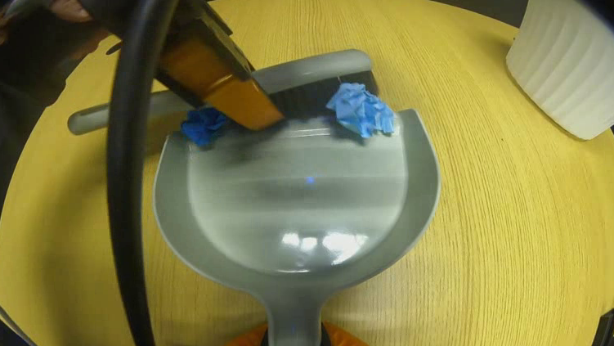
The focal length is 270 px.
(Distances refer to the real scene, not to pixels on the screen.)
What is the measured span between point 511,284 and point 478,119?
0.17 metres

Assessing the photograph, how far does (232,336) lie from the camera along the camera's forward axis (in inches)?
5.64

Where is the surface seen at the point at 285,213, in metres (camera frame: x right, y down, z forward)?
(-0.014, 0.029, 0.174)

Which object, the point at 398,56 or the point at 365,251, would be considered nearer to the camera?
the point at 365,251

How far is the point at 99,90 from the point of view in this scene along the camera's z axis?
28.3cm

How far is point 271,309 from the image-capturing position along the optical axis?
0.12 metres

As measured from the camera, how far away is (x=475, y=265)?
6.30 inches

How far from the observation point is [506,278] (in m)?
0.15

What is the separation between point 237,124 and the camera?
20.5 cm

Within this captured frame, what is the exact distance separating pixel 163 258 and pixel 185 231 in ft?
0.14

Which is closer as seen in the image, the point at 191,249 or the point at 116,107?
the point at 116,107

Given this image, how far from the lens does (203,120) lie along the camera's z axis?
0.19 m

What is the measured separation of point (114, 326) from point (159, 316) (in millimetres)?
52

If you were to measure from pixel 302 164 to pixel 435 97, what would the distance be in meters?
0.15

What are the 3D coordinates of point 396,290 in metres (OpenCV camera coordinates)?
(0.061, 0.084, 0.156)

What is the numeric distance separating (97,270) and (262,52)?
291 mm

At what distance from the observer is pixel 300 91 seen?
0.664 ft

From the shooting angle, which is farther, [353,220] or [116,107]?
[353,220]

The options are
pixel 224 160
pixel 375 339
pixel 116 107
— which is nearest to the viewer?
pixel 116 107

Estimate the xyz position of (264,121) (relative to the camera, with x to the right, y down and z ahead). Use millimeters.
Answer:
(-27, -40, 175)

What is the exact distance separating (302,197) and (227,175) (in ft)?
0.19

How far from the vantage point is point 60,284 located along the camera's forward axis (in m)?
0.16

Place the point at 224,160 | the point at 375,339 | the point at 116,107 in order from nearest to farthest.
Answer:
the point at 116,107
the point at 375,339
the point at 224,160
